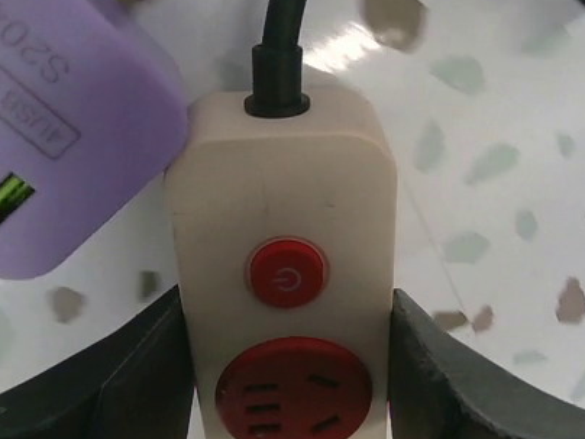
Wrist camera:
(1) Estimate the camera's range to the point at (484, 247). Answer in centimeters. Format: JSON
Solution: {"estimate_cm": 16.8}
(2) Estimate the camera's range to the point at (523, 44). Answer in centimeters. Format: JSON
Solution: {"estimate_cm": 14.0}
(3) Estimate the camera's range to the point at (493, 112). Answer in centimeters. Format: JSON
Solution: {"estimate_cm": 14.8}
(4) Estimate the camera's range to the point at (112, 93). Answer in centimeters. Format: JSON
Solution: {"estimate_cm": 9.5}
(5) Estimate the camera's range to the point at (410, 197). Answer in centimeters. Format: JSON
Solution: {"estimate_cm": 15.4}
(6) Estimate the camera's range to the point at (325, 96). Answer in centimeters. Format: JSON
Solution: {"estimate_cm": 12.4}
